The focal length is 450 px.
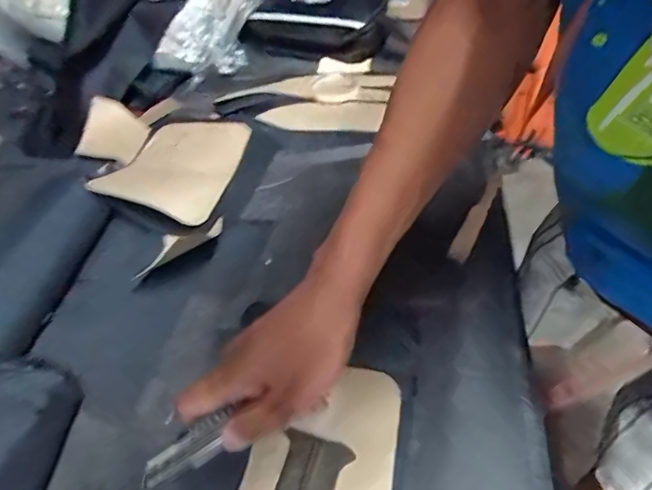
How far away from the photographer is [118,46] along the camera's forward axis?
73.4cm

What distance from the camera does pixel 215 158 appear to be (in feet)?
2.202

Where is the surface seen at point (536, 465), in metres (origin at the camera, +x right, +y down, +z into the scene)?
(0.179, 0.187, 0.381)

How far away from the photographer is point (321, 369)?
0.932 ft

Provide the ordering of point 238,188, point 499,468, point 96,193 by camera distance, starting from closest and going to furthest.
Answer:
point 499,468, point 96,193, point 238,188

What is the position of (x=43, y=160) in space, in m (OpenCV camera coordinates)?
(-0.467, -0.139, 0.739)

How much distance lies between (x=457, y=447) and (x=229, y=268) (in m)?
0.301

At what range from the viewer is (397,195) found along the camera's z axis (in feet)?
0.977

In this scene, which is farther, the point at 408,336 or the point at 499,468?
the point at 408,336

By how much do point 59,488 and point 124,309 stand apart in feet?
0.599

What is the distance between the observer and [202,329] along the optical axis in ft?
1.574

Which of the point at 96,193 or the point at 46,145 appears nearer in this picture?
the point at 96,193

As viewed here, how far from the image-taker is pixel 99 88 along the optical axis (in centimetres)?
77.2

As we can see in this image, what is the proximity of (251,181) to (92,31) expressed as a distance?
347mm

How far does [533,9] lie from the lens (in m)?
0.299

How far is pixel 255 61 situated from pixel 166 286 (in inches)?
18.43

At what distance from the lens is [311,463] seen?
35.4cm

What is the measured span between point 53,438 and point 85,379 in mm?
63

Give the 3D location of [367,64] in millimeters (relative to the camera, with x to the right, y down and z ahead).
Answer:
(74, -318, 791)

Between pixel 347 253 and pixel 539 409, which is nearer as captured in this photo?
pixel 347 253

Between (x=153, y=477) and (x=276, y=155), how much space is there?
460 mm

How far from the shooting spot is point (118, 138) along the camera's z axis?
712mm

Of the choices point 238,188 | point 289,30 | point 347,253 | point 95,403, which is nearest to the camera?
point 347,253
